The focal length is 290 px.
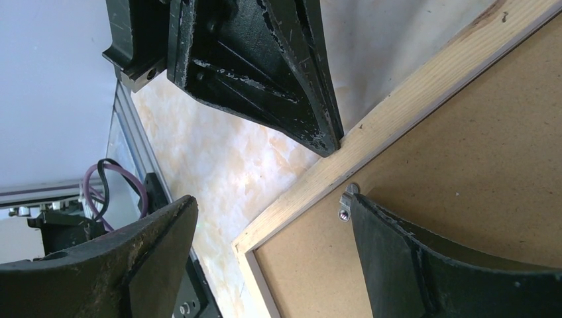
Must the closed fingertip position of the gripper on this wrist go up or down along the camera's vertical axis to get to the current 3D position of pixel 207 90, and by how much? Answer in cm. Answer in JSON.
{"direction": "up", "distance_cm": 5.4}

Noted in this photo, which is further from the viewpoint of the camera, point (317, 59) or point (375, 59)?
point (375, 59)

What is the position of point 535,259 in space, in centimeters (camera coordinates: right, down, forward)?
(9.0, 3.5, 10.1)

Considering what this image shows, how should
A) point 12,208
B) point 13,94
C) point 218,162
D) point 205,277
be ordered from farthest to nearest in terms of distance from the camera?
point 12,208 → point 13,94 → point 205,277 → point 218,162

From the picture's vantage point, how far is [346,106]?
16.3 centimetres

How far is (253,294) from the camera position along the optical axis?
21.5 centimetres

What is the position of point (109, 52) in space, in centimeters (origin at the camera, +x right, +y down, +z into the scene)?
(-6.8, -4.3, 11.2)

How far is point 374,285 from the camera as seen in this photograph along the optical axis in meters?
0.113

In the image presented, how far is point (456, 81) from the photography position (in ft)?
0.342

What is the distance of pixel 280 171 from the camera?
0.211 m

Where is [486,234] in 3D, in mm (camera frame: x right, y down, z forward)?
(80, 29, 110)

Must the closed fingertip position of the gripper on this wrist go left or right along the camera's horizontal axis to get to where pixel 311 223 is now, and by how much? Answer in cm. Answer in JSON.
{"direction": "right", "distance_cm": 2.2}

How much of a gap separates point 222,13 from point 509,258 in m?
0.143

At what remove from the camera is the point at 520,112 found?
10.0 cm

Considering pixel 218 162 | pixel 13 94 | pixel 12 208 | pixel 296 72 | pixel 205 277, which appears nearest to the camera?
pixel 296 72

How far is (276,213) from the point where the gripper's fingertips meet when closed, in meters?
0.040

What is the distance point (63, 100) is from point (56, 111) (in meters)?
0.026

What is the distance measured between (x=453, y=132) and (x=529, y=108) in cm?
2.4

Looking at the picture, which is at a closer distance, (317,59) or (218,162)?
(317,59)

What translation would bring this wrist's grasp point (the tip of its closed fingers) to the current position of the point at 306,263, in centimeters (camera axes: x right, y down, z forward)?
(2.0, 4.5, 3.5)

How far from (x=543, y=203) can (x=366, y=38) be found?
106mm

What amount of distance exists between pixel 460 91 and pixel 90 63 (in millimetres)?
528

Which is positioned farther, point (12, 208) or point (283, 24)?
point (12, 208)

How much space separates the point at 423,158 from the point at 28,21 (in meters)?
0.509

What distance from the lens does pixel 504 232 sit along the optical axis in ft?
0.349

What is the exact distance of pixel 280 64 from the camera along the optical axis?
11.6 centimetres

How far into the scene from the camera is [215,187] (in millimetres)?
283
